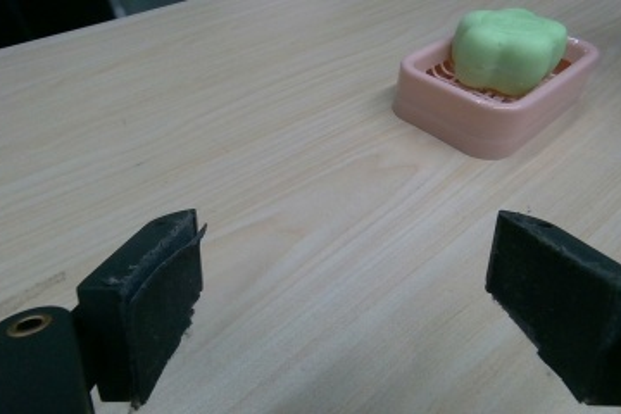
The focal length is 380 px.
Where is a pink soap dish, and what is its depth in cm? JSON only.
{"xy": [485, 123], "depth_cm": 21.0}
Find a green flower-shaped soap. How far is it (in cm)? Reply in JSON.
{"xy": [509, 45], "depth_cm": 21.7}
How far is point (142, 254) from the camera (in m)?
0.072
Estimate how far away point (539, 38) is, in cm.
21.5
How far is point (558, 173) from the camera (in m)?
0.214
